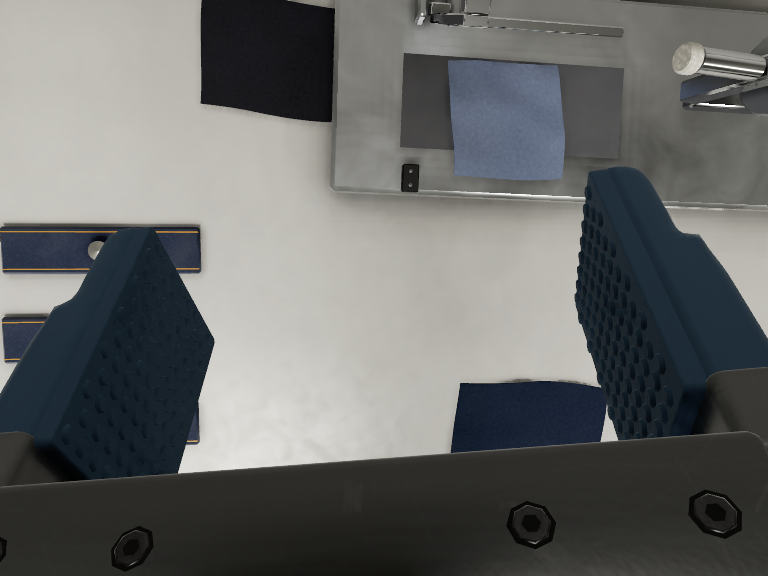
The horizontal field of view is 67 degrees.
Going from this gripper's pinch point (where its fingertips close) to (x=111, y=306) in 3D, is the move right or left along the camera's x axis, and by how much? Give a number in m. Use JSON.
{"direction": "left", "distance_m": 0.048}

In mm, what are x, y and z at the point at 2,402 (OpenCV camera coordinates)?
(-60, 18, 92)

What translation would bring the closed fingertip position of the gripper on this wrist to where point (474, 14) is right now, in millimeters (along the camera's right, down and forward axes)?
(57, -164, 229)

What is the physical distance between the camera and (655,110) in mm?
533

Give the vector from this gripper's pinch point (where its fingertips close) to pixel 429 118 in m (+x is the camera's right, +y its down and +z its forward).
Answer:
(0.042, -0.144, 0.381)

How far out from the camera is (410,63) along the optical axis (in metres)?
0.506

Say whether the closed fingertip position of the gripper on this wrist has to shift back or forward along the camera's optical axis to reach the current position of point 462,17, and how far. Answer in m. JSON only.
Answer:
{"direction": "forward", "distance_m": 0.233}

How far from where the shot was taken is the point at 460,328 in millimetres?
564

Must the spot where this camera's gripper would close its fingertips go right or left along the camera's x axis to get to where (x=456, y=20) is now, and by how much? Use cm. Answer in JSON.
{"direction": "right", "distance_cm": 4.9}

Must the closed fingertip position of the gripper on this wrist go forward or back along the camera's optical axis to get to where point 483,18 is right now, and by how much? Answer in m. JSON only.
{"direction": "forward", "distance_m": 0.230}

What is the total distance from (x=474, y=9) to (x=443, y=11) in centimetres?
13.3

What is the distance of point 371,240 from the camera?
1.797 ft

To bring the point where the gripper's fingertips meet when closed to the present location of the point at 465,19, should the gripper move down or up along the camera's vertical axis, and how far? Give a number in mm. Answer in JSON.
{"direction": "up", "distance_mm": 161}

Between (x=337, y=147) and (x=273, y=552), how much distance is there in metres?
0.471

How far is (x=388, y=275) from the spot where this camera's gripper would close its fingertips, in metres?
0.421

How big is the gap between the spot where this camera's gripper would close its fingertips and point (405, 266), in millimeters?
423

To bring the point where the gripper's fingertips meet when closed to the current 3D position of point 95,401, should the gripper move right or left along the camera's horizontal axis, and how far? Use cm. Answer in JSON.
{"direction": "left", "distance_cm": 4.6}

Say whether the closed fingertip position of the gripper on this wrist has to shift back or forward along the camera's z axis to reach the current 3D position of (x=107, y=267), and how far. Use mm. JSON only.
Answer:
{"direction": "back", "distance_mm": 18}

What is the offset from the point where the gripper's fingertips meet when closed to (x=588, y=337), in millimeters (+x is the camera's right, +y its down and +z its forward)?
(47, 16, -3)

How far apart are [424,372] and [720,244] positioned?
0.322m
